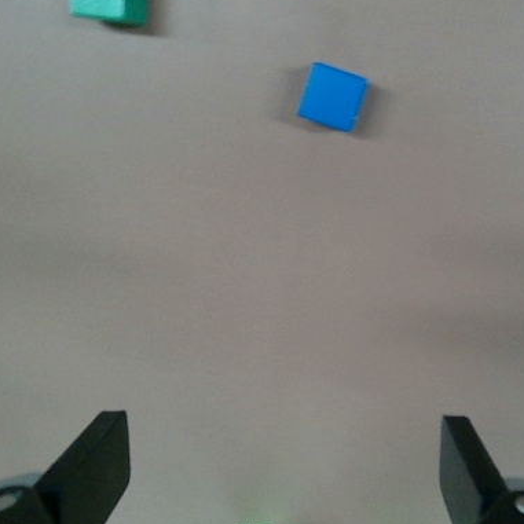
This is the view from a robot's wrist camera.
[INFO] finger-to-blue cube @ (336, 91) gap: 35.9 cm
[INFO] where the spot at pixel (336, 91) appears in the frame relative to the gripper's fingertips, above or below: above
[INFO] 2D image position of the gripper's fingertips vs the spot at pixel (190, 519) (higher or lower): higher
